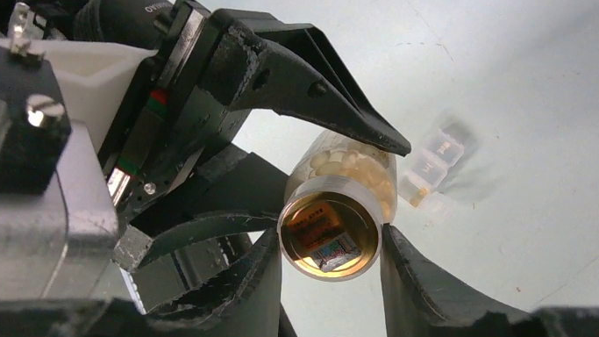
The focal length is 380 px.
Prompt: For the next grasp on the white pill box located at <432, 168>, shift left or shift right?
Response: Right.

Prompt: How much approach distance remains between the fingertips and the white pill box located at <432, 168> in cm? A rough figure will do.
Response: 21cm.

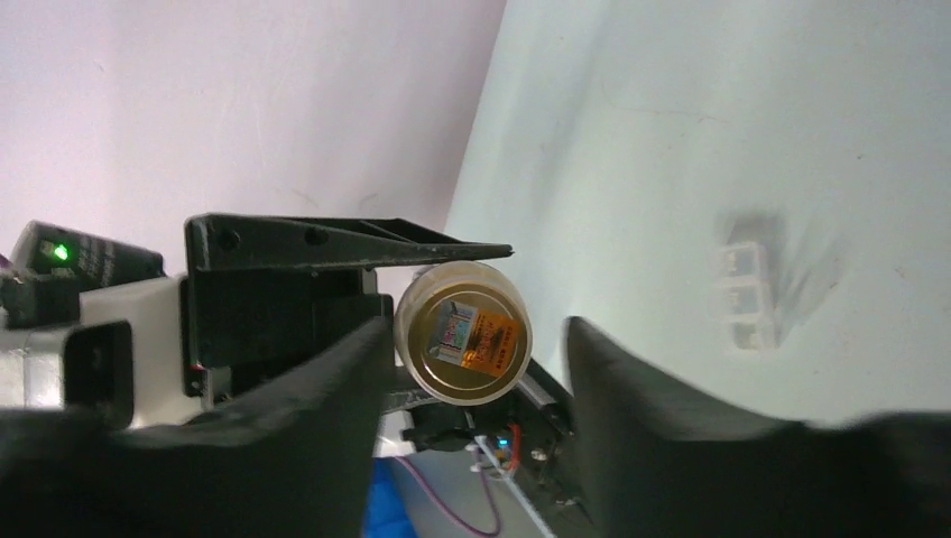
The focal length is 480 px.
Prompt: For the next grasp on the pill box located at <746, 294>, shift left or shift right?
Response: Right.

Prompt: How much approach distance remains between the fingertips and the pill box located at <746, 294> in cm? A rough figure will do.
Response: 15cm.

